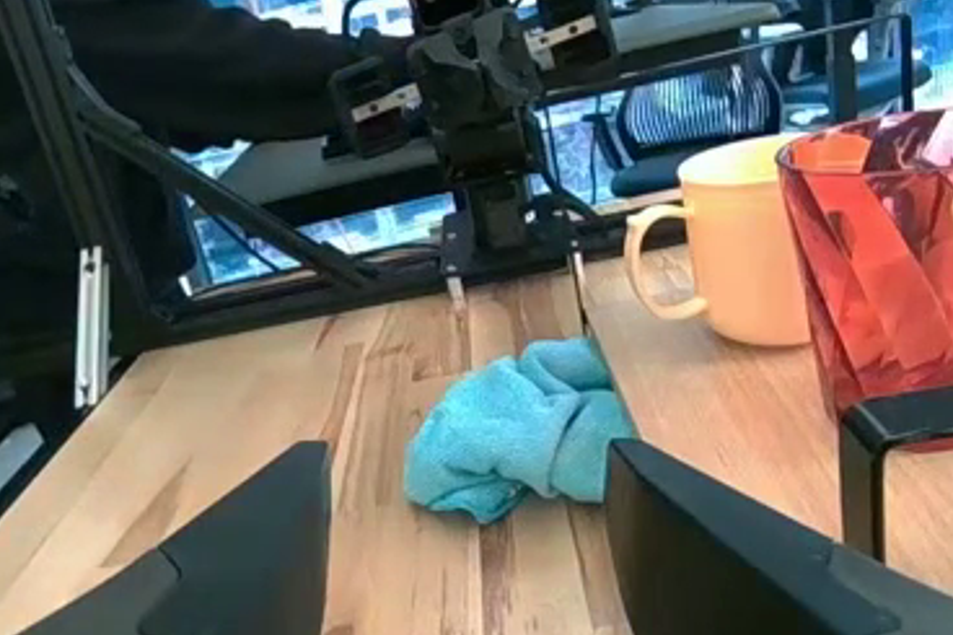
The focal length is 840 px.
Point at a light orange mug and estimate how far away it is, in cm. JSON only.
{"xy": [741, 250], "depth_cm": 41.5}
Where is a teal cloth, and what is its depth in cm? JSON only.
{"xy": [524, 423], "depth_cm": 42.4}
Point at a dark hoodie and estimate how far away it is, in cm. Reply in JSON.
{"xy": [208, 71], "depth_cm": 79.4}
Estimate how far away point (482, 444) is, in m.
0.42
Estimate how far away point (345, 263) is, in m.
0.78
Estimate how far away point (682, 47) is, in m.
1.04
